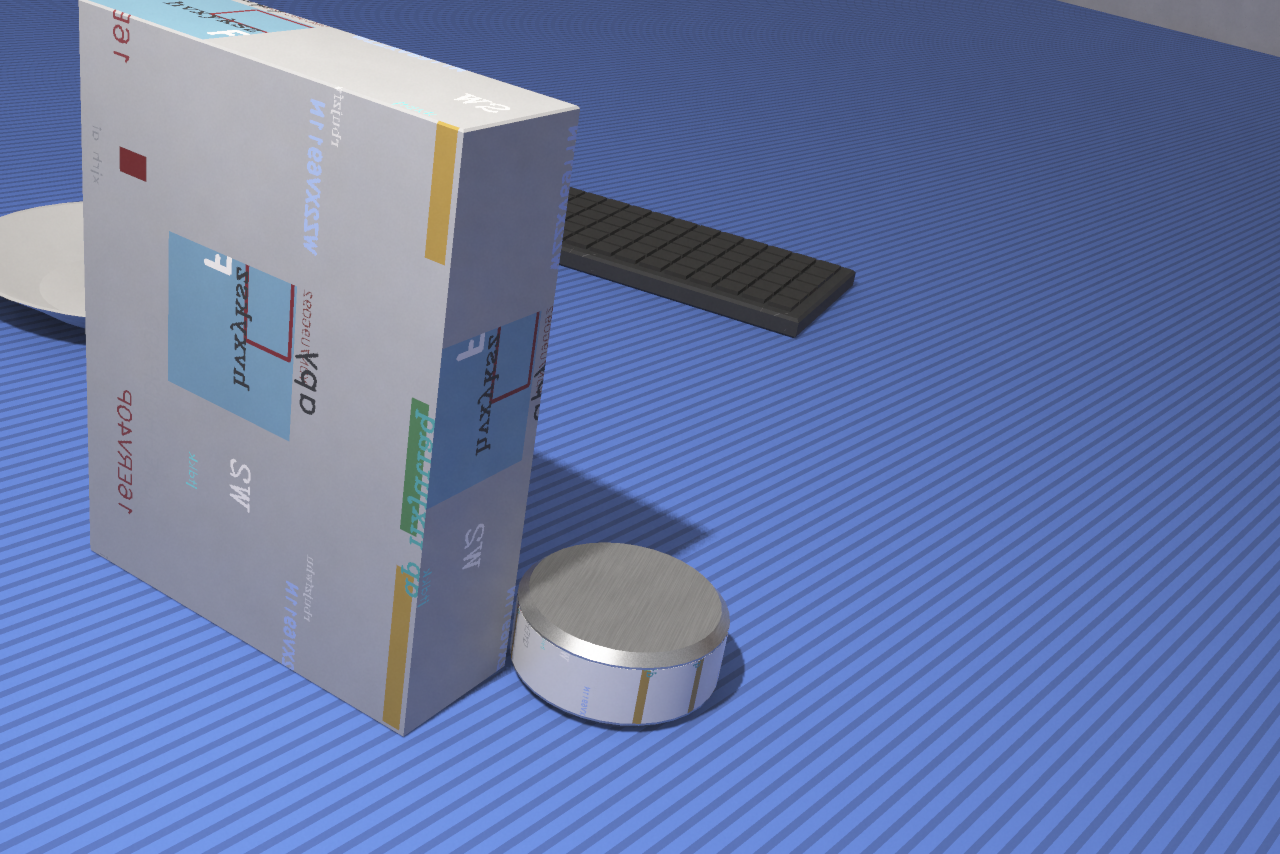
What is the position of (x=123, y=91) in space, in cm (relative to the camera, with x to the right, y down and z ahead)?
(-18.0, -11.7, 49.3)

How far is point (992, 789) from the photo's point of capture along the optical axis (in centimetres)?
54.1

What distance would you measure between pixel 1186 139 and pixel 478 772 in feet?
4.828

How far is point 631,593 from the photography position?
560 millimetres

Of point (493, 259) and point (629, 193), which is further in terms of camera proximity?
point (629, 193)

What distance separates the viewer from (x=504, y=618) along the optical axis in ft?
1.797

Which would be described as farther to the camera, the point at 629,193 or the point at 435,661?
the point at 629,193

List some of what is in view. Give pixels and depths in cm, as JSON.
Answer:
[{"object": "can", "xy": [618, 634], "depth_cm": 53.4}]

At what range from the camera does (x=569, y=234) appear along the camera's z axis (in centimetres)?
99.1

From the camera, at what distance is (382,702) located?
1.692ft

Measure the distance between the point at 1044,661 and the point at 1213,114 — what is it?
1473mm

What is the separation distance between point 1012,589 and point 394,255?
0.371 m

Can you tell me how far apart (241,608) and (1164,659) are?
0.406 m

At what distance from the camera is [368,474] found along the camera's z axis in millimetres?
483

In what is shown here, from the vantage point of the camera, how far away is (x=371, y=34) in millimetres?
1533

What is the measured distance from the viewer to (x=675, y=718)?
1.780 ft

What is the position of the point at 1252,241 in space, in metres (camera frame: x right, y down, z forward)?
(0.574, -0.174, 1.325)

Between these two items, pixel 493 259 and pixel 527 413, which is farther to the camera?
pixel 527 413
